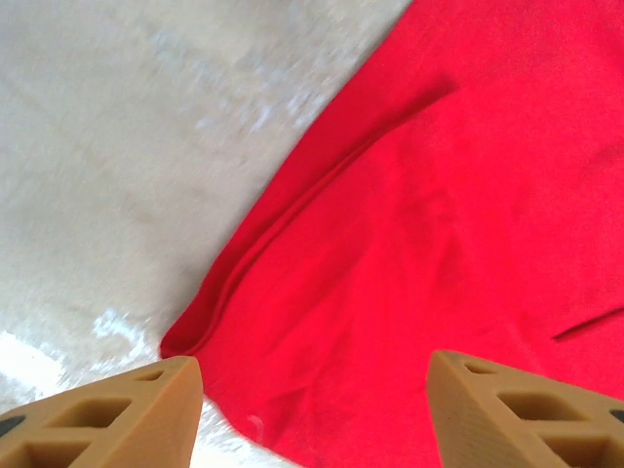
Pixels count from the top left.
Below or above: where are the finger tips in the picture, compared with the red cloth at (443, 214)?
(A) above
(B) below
B
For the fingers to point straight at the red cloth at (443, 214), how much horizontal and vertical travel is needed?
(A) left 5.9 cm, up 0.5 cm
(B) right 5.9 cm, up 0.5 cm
B
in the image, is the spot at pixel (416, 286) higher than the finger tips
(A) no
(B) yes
B
